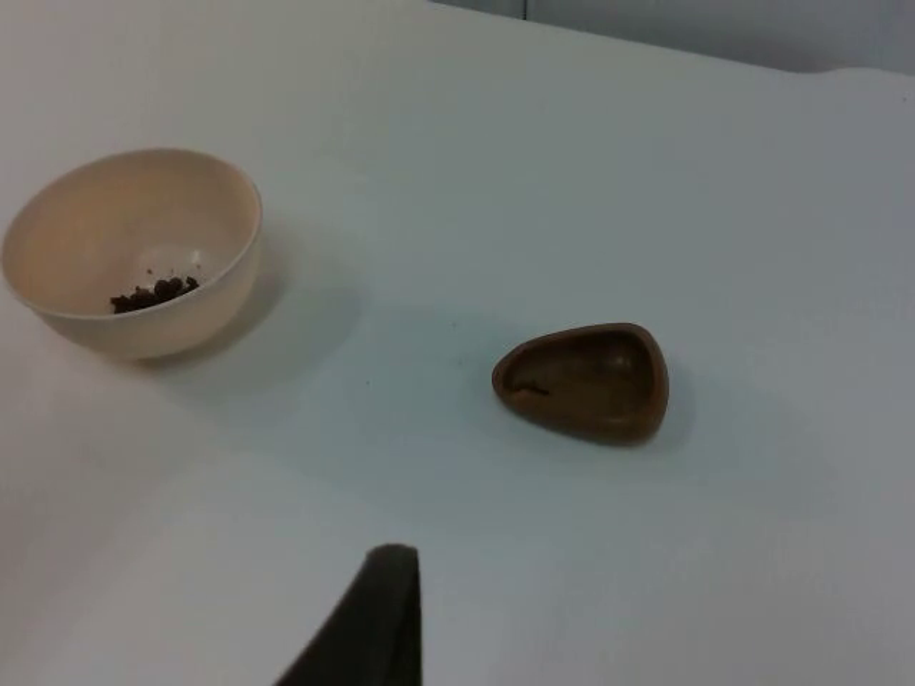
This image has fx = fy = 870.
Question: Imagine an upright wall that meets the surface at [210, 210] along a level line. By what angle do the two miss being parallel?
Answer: 17°

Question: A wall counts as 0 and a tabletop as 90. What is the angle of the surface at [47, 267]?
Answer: 22°

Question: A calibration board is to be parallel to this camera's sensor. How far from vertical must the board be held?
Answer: 48°

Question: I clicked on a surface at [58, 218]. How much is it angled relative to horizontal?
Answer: 70°

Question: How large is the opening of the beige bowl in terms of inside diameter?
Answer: 0.136 m

